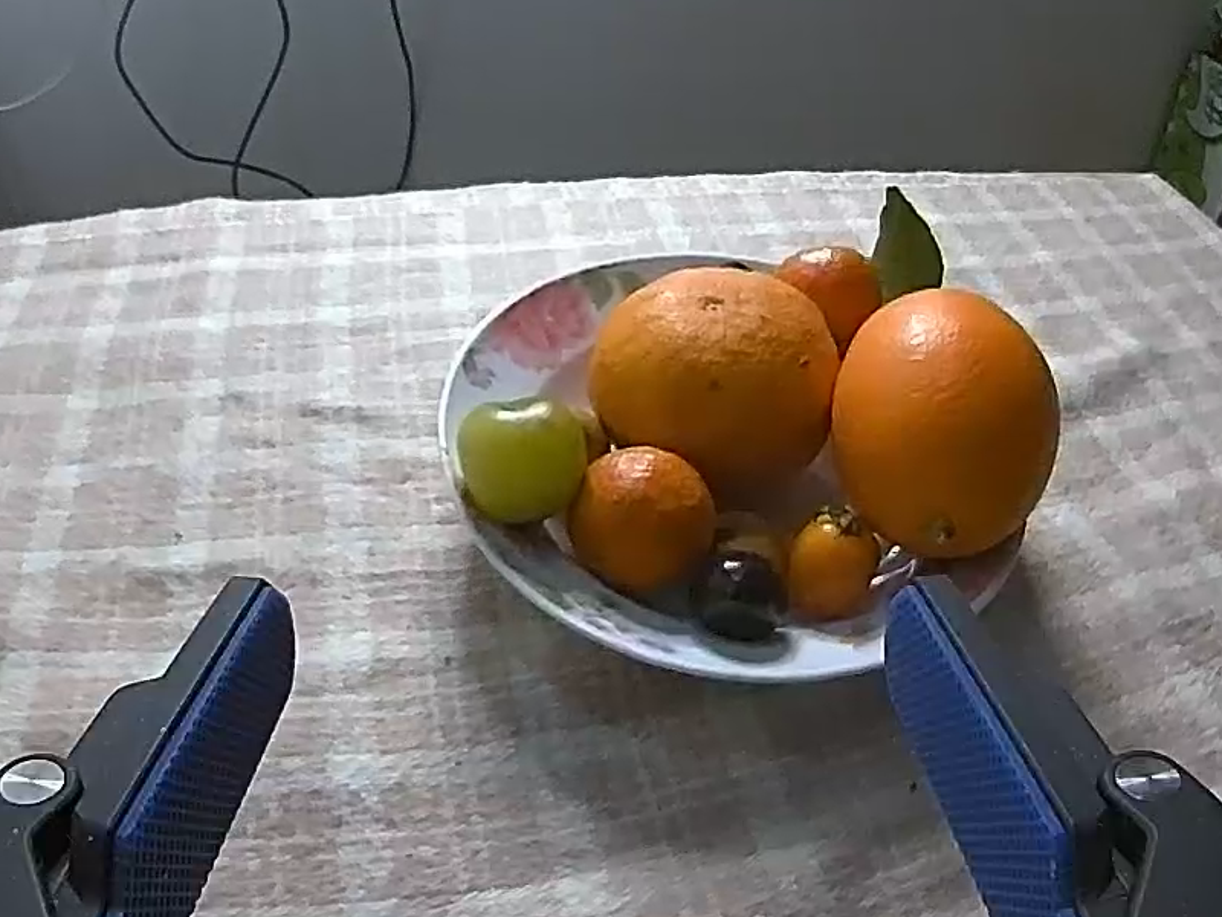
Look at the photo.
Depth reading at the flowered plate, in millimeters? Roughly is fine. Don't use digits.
Three hundred six millimetres.
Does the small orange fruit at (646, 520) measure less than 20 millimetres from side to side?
No.
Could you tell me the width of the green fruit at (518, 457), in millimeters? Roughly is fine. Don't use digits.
Thirty-three millimetres.
